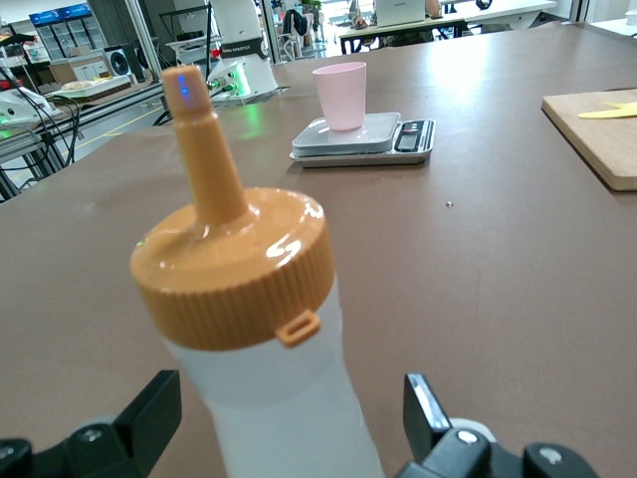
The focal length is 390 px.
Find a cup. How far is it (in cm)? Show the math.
Location: (341, 82)
Endpoints: (319, 99), (364, 94)
Size in pixels = √((364 − 319)² + (99 − 94)²) = 45 px
Actual size ≈ 6.3 cm
Distance = focal length × actual size ÷ size in pixels = 390 × 6.3 ÷ 45 = 54.6 cm
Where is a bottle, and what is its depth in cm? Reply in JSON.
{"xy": [235, 276], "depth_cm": 8.3}
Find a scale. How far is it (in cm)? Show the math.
Location: (385, 139)
Endpoints: (292, 141), (433, 137)
Size in pixels = √((433 − 292)² + (141 − 137)²) = 141 px
Actual size ≈ 20.3 cm
Distance = focal length × actual size ÷ size in pixels = 390 × 20.3 ÷ 141 = 56.1 cm
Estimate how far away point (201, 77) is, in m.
0.09
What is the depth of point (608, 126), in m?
0.49
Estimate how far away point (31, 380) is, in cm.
28.5
